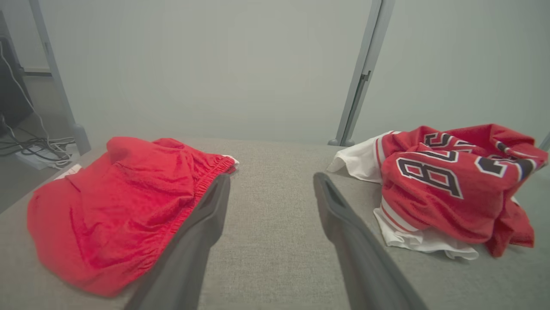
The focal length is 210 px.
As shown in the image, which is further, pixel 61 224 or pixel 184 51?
pixel 184 51

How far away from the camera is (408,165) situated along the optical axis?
248mm

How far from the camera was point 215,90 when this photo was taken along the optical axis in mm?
699

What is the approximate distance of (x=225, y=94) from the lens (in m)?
0.708

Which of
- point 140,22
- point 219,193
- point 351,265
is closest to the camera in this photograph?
point 351,265

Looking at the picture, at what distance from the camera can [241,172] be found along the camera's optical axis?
1.078 ft

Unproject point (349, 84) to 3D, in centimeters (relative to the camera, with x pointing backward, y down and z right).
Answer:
(-73.2, -22.2, 26.2)

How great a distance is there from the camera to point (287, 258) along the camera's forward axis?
0.208 m

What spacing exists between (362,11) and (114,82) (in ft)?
2.621

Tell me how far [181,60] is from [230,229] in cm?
59.7

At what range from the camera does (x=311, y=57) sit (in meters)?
0.679

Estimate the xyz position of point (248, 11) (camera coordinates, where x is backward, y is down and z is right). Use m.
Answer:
(-0.606, -0.394, -0.072)

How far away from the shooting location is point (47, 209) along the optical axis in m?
0.206

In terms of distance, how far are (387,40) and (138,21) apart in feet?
2.500

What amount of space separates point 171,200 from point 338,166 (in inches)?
10.11

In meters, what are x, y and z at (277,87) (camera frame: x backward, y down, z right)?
(-0.714, -0.205, 0.015)

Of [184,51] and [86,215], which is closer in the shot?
[86,215]

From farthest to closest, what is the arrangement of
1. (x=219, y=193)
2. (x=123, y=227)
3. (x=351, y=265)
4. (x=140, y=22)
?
(x=140, y=22) > (x=123, y=227) > (x=219, y=193) > (x=351, y=265)

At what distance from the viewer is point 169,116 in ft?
2.382

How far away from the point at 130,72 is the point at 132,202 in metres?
0.595

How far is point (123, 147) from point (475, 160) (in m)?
0.393

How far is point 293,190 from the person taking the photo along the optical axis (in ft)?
0.987

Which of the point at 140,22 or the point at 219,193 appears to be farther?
the point at 140,22
